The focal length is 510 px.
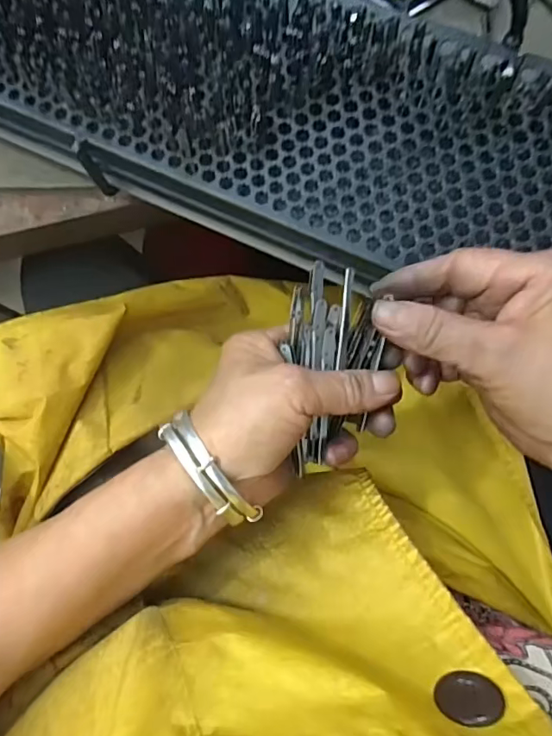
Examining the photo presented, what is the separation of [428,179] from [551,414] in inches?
6.25

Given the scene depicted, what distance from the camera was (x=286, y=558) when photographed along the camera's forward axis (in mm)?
265

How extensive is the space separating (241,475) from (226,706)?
0.289ft

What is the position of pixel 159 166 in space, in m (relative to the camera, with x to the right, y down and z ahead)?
(-0.073, -0.117, 0.312)

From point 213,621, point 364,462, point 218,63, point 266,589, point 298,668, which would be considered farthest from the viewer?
point 364,462

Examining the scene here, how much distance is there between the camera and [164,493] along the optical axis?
21.1 centimetres

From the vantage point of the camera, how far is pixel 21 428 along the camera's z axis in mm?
339

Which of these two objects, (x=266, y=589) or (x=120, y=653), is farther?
(x=266, y=589)

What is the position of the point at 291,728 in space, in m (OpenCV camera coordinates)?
(0.004, 0.124, 0.163)

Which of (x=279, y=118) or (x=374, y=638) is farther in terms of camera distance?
(x=279, y=118)

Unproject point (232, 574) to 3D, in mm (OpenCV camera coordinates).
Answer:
(-26, 116, 268)

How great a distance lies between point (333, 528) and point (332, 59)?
265mm

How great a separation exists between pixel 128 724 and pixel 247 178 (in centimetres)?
28.1

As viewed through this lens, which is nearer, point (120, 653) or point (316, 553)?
point (120, 653)

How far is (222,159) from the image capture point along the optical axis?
314mm

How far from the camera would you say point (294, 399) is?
0.222 m

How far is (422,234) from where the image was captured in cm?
30.5

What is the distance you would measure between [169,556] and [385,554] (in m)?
0.110

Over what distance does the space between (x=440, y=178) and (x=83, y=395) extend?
0.883ft

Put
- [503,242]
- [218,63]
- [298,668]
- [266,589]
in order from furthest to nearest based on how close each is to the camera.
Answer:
[218,63]
[266,589]
[503,242]
[298,668]

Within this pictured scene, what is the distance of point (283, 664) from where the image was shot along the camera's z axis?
187 millimetres

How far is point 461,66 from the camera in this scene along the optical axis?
31.2cm

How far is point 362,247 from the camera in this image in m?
0.306
